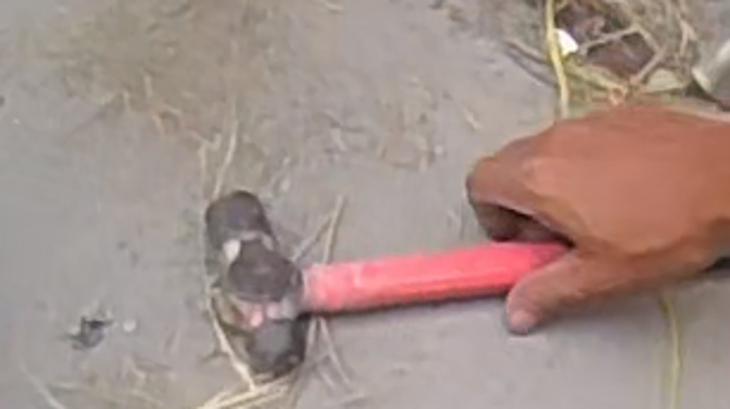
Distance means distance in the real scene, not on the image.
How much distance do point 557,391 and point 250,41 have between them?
0.810 feet

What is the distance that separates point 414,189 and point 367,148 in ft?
0.109

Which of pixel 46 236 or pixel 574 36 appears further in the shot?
pixel 574 36

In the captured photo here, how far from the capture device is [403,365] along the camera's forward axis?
0.644m

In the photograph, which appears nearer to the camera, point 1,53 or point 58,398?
point 58,398

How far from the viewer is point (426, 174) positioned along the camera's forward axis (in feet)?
2.373

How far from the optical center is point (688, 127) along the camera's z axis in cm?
61.9

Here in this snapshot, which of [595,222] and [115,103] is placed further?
[115,103]

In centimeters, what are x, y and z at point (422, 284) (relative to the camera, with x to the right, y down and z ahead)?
(2.6, 3.7, 65.8)

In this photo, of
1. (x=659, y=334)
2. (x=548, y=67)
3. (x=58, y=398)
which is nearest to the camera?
(x=58, y=398)

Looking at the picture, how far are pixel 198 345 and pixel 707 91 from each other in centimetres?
31.9

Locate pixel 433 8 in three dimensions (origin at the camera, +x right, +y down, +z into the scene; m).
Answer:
(0.038, -0.109, 0.801)

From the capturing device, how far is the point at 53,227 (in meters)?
0.668

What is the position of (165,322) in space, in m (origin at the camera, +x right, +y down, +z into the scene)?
(-0.089, 0.053, 0.644)

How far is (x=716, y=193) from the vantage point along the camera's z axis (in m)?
0.579

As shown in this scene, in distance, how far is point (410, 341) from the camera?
65.3 centimetres

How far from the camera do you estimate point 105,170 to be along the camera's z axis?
0.691m

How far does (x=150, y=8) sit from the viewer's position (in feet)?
2.466

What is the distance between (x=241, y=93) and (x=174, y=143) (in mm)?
48

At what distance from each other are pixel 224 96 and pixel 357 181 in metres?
0.081

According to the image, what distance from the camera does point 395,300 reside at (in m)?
0.657

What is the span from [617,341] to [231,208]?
19.0 cm

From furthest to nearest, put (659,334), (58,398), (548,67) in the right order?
(548,67) → (659,334) → (58,398)
